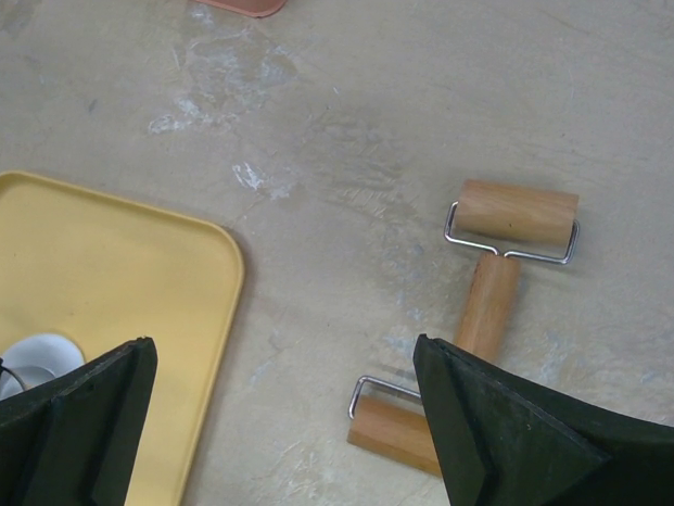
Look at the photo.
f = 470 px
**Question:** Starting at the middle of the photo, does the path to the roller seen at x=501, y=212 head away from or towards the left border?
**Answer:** away from

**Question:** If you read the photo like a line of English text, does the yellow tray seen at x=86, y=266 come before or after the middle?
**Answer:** before

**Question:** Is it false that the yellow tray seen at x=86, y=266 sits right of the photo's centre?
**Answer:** yes

